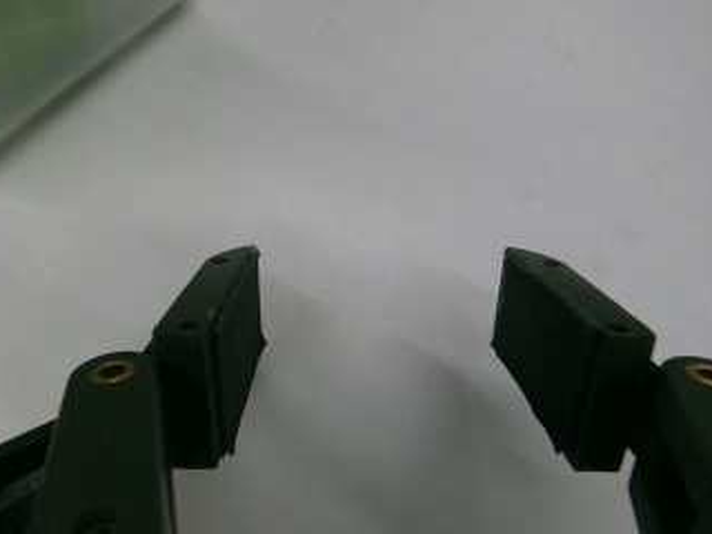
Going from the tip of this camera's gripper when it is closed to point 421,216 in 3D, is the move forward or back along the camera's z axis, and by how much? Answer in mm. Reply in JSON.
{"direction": "forward", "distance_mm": 30}

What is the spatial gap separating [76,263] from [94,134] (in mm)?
47

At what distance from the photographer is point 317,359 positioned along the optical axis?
0.368 feet

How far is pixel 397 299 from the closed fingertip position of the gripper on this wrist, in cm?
1.4

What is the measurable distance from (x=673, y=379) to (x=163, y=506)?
65 millimetres

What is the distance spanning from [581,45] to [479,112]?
0.077 m

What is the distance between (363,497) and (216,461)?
4.0 cm

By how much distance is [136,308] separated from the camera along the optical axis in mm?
112

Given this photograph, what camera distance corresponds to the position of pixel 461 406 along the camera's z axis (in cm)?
11.1

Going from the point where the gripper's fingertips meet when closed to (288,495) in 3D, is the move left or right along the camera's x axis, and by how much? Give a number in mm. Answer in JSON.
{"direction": "left", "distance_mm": 18}

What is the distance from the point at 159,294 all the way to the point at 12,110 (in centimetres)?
6.8

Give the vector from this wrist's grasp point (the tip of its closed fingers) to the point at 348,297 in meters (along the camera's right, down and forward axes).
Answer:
(-0.006, 0.001, 0.011)

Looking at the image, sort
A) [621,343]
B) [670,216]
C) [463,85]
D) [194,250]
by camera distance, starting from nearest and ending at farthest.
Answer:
[621,343]
[194,250]
[670,216]
[463,85]

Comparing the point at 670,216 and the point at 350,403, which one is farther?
the point at 670,216

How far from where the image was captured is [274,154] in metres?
0.148

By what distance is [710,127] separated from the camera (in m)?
0.191

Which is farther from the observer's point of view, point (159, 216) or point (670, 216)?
point (670, 216)

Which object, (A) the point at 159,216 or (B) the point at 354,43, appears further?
(B) the point at 354,43

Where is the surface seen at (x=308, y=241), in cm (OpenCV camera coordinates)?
(-1.3, -0.7, 13.1)

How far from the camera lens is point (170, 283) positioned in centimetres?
11.7

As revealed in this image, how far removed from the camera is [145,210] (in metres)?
0.128

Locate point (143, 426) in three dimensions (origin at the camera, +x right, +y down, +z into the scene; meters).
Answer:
(-0.024, 0.018, 0.053)

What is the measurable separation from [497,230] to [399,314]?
0.044 metres

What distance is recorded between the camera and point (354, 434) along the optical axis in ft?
0.341

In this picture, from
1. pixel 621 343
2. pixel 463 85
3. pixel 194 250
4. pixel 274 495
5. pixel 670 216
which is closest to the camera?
pixel 621 343

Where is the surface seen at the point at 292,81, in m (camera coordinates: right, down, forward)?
(-0.022, -0.065, 0.169)

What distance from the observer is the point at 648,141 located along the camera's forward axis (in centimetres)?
18.0
